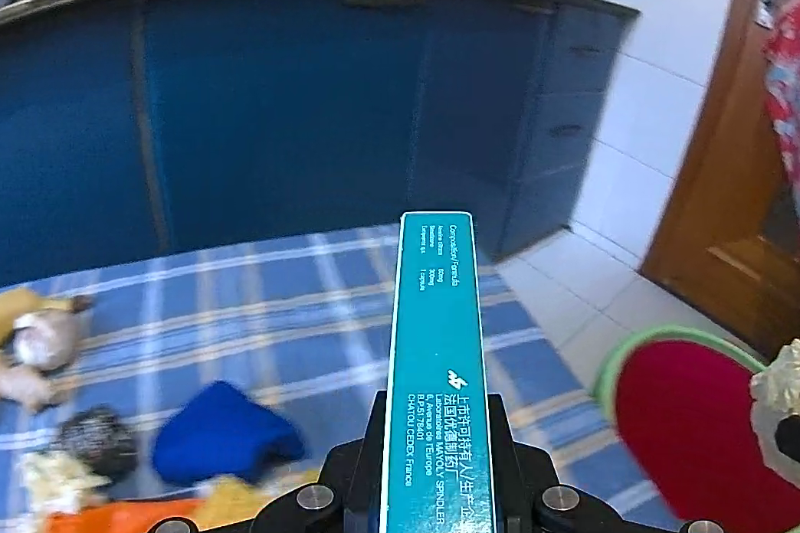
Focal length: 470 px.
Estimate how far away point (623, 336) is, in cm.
121.3
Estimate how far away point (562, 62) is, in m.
1.04
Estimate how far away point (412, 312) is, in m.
0.10
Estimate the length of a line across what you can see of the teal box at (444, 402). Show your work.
Physical span: about 1.8 cm
Edge pixels: (387, 402), (486, 402)
Apparent span = 486 - 387 = 99 px
